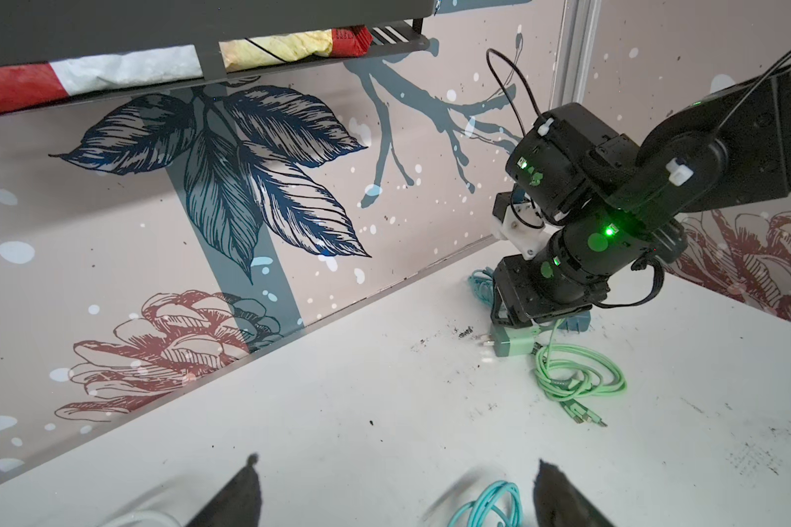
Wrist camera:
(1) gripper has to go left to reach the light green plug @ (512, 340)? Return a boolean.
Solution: false
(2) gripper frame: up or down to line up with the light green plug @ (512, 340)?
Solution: down
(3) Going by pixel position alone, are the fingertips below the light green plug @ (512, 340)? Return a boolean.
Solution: true
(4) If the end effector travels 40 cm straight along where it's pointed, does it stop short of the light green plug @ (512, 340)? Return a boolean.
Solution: false
